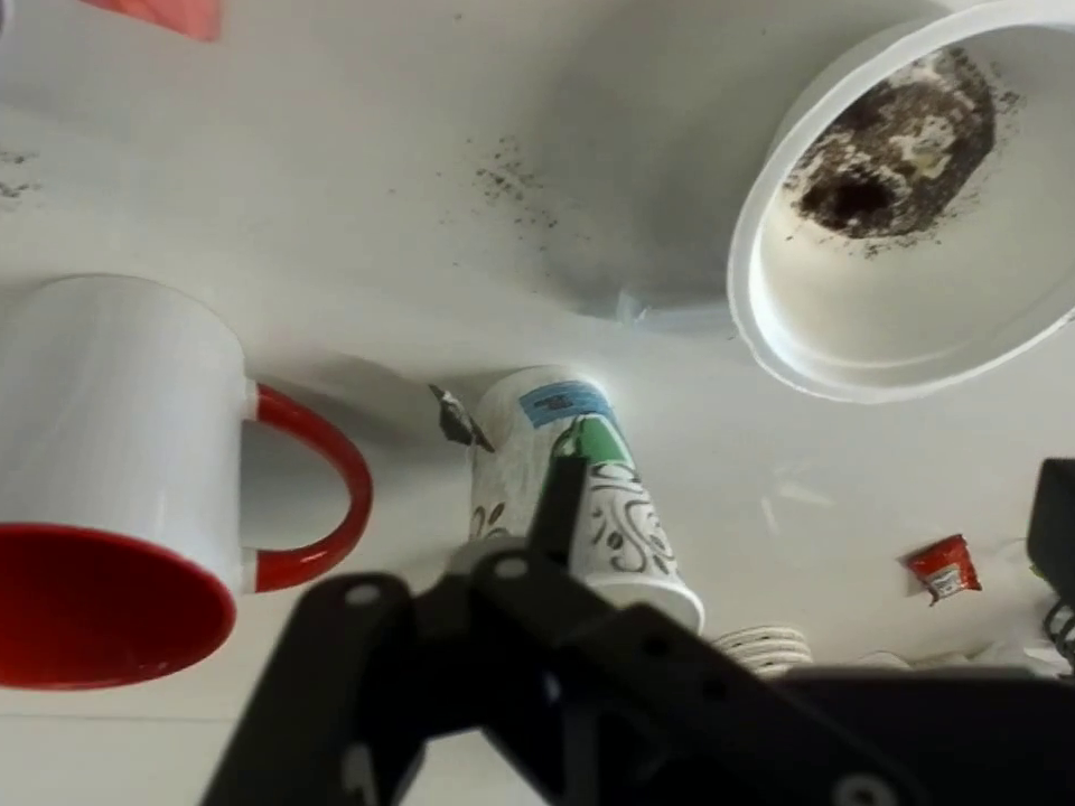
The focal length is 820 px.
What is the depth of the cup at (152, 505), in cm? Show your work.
Physical span: about 12.8 cm
Endpoints: (152, 283), (152, 677)
Apparent span = 677 - 283 = 394 px
Depth = focal length * physical span / apparent span = 820 * 12.8 / 394 = 26.6 cm
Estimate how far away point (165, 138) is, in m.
0.24
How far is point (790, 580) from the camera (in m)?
0.53
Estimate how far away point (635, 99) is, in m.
0.26
